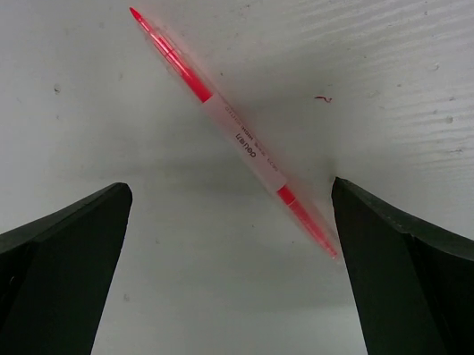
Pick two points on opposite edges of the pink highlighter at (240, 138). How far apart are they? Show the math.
Physical span ~ 14.1 cm
Opposite edges: (134, 9), (336, 254)
Apparent span = sqrt((336 - 134)**2 + (254 - 9)**2) = 318 px
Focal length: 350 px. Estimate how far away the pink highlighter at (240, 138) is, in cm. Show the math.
Depth = focal length * physical span / apparent span = 350 * 14.1 / 318 = 15.5 cm
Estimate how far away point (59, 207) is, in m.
0.186
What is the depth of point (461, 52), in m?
0.127
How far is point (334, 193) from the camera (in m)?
0.152
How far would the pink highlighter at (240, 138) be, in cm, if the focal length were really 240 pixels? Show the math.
Depth = focal length * physical span / apparent span = 240 * 14.1 / 318 = 10.6 cm
